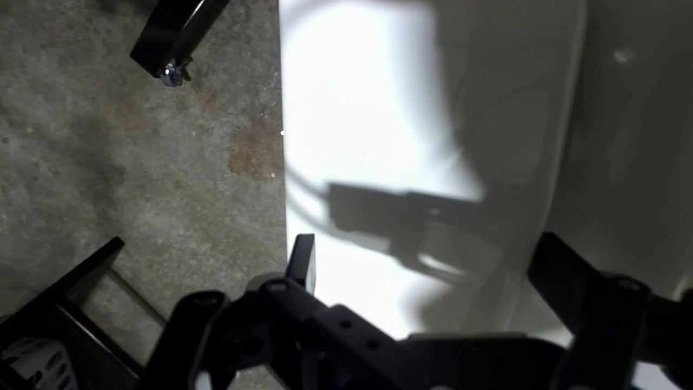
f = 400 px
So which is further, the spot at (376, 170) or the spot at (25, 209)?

The spot at (25, 209)

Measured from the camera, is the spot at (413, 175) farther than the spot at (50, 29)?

No

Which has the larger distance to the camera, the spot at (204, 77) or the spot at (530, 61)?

The spot at (204, 77)

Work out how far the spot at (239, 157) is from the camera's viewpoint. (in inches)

~43.0 inches

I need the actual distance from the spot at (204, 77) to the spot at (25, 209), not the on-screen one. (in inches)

~27.7 inches

